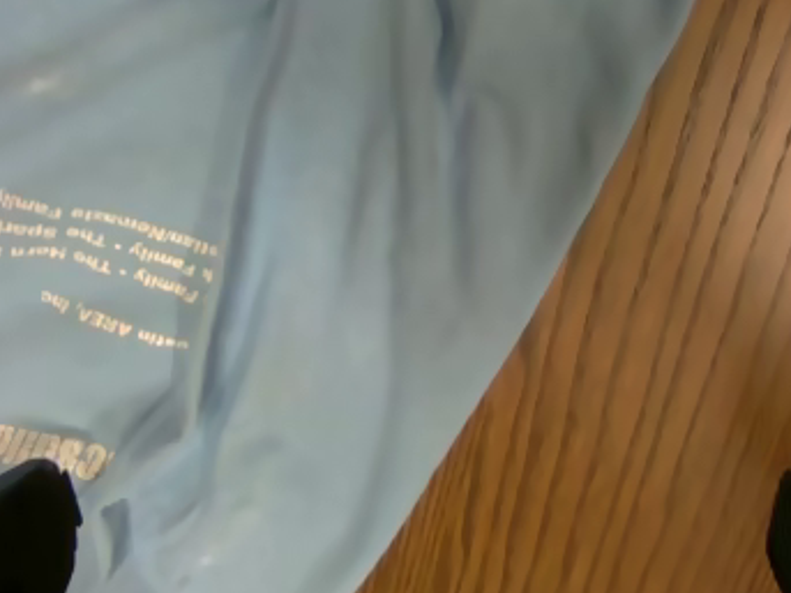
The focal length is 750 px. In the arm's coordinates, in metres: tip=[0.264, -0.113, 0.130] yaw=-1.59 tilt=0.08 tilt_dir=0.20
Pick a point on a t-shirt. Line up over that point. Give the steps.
T-shirt: at (134, 215)
Where the gripper would land: (433, 186)
Gap right in the image ≈ -0.093 m
Gap up in the image ≈ -0.011 m
Image right, in the arm's axes = (cos(yaw), sin(yaw)) = (cos(-1.59), sin(-1.59)) = (-0.019, -1.000)
Image up, in the arm's axes = (-sin(yaw), cos(yaw)) = (1.000, -0.019)
Move = gap right × image right + gap up × image up = -0.093 × (-0.019, -1.000) + (-0.011) × (1.000, -0.019) = (-0.009, 0.093) m
New position = tip + move = (0.264, -0.113) + (-0.009, 0.093) = (0.255, -0.020) m
Length of the move = √((-0.009)² + 0.093²) = 0.093 m
Lined up before moving (within 0.02 m)? 0.093 ≥ 0.02, so no
